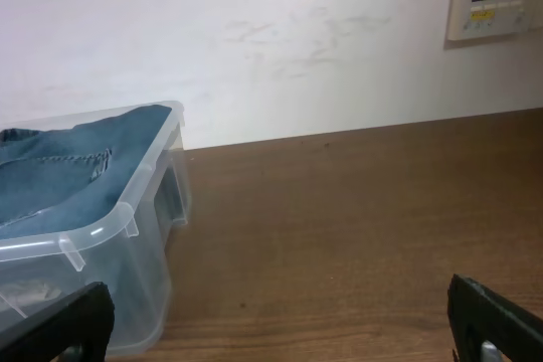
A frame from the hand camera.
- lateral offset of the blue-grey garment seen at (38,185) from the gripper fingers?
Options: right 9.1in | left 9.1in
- left 9.1in
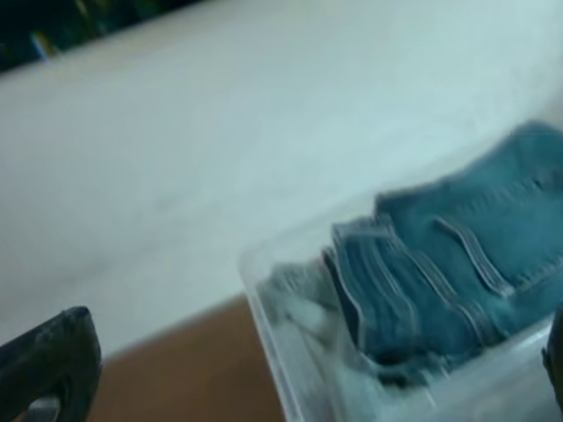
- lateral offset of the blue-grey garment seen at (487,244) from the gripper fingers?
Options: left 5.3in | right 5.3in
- right 5.3in
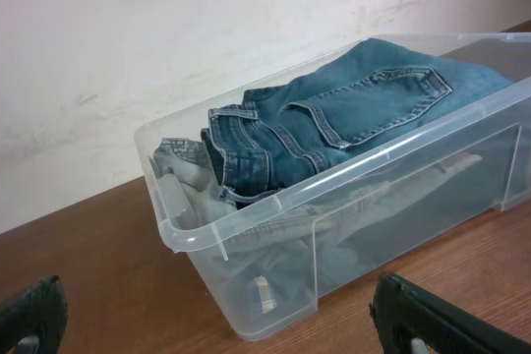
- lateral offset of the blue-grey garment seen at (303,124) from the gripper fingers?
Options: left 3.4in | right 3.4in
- right 3.4in
